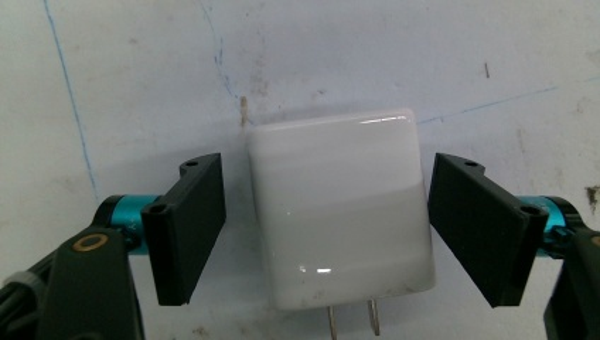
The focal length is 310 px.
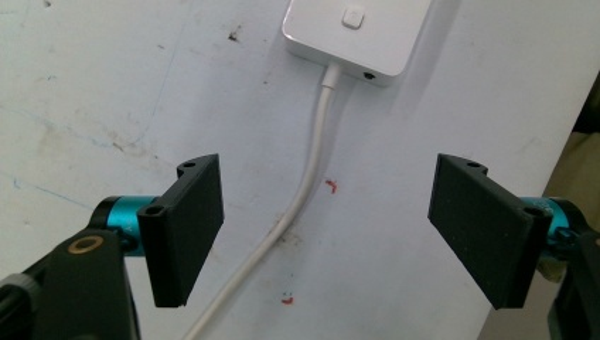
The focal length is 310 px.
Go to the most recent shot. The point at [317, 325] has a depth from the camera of two hundred forty-two millimetres.
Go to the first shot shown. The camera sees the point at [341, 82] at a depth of one hundred six millimetres.
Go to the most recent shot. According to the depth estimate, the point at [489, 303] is two hundred thirty-three millimetres from the camera.
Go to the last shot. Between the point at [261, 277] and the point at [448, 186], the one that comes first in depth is the point at [448, 186].
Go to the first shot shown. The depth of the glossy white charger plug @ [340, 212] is seventy-nine millimetres.
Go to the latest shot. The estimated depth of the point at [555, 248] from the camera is seventy-four millimetres.
